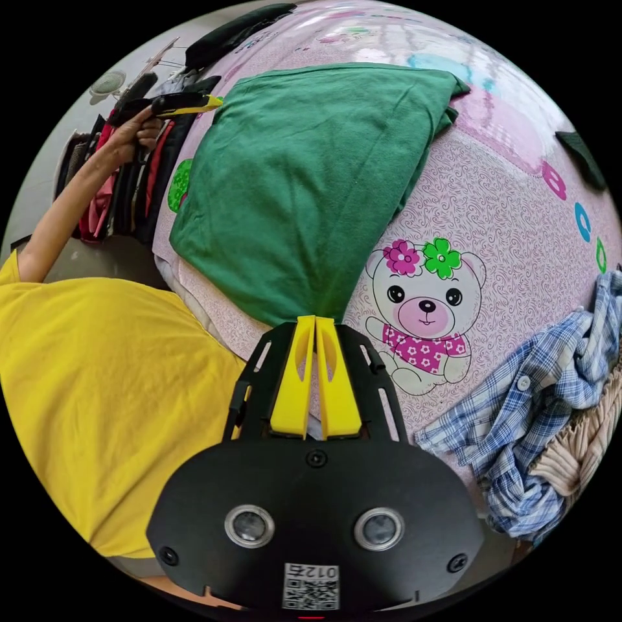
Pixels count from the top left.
Find which of pixel (177, 255) and pixel (352, 259) lies farther from the camera.
=> pixel (177, 255)
How far back from the lens is pixel (256, 262)? Answer in meters. No need to be exact.
=> 0.22 metres
Is it pixel (196, 462) or pixel (279, 398) that's closer to the camera?
=> pixel (196, 462)
What's the distance between pixel (286, 393) and pixel (414, 395)? Answer in meters. No need to be exact.
=> 0.18 metres
please estimate depth for pixel (286, 393)
Answer in meters. No need to be exact.
=> 0.07 metres
Estimate the true distance between pixel (196, 462) and pixel (256, 262). Answer in meters. No need to be exact.
=> 0.22 metres
how far pixel (177, 255) from pixel (352, 259)
Answer in meters. No need to be exact.
=> 0.40 metres
Tell me how far into the scene pixel (414, 395) sits, measured from the camera. Answer in meters. No need to be exact.
=> 0.18 metres
